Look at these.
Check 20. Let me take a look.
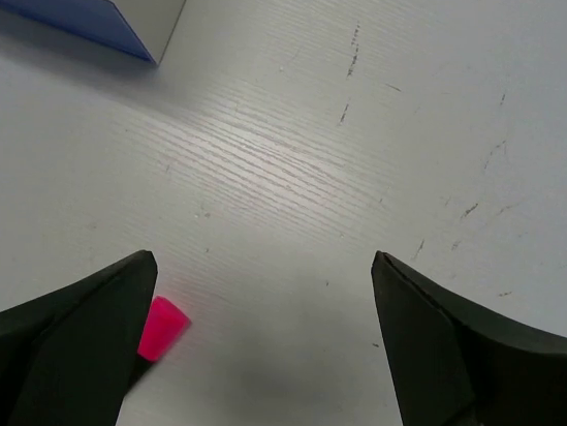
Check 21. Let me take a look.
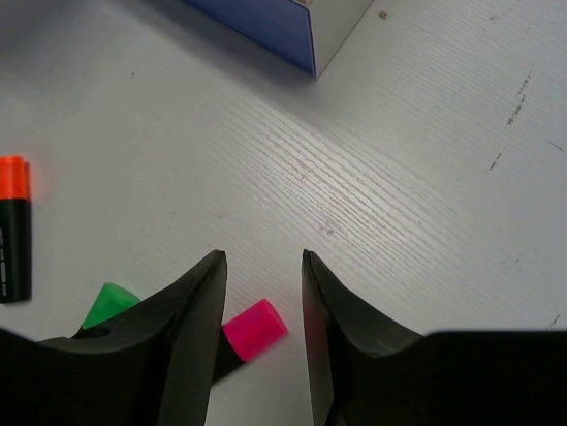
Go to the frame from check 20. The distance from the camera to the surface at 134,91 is 27.0 centimetres.
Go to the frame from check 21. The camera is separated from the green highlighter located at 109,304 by 26.1 centimetres.
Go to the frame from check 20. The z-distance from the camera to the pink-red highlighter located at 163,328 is 24.7 centimetres.
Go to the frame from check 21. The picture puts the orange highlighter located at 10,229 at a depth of 28.1 centimetres.
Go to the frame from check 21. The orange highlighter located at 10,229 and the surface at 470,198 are 31.2 centimetres apart.
